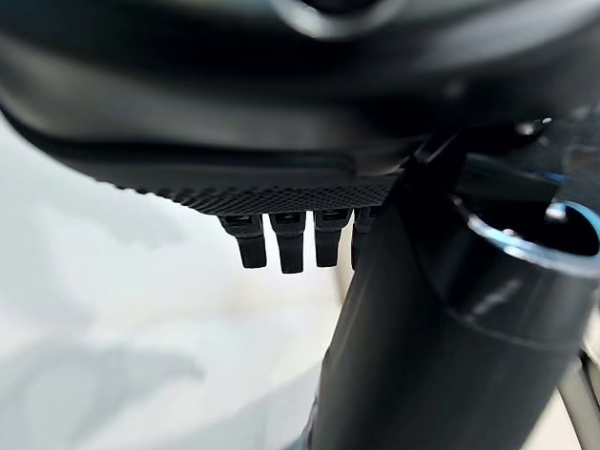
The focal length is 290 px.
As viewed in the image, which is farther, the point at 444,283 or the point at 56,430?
the point at 56,430

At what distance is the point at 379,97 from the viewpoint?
1.93 inches

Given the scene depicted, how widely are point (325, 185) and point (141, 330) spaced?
269mm

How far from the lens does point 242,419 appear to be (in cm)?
32.3

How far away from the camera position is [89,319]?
242 mm

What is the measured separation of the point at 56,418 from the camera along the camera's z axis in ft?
0.696

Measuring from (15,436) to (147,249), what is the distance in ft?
0.525

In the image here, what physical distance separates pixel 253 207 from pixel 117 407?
25.6cm

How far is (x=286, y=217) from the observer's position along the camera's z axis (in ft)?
0.410

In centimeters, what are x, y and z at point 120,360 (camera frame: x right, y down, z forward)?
(-15.3, 11.6, 25.1)

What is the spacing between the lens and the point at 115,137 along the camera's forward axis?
0.190ft

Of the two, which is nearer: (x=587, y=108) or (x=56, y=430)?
(x=587, y=108)

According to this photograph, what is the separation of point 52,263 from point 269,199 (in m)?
0.239

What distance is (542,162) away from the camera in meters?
0.052

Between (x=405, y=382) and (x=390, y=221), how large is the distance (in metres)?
0.035

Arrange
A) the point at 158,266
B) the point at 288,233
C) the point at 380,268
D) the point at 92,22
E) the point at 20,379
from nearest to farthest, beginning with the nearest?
the point at 92,22, the point at 380,268, the point at 288,233, the point at 20,379, the point at 158,266

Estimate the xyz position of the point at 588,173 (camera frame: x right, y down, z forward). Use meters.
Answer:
(0.069, -0.013, 0.067)

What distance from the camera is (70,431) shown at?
215 mm

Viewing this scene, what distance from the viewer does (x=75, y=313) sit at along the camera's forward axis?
9.32 inches

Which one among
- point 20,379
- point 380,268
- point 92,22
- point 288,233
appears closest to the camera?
point 92,22

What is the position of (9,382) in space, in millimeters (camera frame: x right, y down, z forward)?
(-199, 108, 199)

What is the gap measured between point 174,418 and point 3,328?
155mm

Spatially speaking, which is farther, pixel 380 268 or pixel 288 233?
pixel 288 233
